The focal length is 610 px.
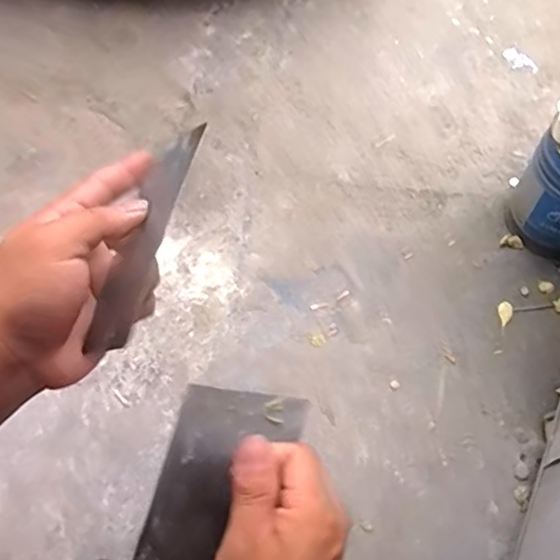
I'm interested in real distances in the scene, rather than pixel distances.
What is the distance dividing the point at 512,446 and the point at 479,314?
1.304 feet

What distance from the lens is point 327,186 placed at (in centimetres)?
194.8

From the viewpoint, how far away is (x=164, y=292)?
174.4 cm

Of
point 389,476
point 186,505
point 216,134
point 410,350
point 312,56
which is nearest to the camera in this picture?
point 186,505

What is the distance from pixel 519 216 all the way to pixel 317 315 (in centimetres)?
69.8

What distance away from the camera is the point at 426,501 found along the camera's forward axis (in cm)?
137.6

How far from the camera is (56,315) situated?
0.312 meters

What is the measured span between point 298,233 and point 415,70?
2.575ft

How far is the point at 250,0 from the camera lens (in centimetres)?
234.9

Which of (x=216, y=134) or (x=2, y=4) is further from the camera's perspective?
(x=2, y=4)

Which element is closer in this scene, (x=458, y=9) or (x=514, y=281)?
(x=514, y=281)

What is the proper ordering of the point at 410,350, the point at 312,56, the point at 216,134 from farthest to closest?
the point at 312,56
the point at 216,134
the point at 410,350

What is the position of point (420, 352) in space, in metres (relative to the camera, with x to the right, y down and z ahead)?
(0.388, 0.199, 1.650)

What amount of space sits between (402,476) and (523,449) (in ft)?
1.112

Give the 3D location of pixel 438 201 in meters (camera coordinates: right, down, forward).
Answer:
(0.499, -0.245, 1.905)

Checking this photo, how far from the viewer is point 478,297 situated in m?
1.741

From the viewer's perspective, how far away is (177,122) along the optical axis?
6.817 feet

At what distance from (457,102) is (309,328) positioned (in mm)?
999

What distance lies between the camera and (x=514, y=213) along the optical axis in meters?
1.850

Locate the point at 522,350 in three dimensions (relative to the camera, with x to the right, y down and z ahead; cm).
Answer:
(67.6, 19.6, 165.1)

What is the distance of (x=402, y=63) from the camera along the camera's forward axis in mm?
2175

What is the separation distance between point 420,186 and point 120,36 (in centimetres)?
130.7

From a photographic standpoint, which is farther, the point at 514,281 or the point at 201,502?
the point at 514,281
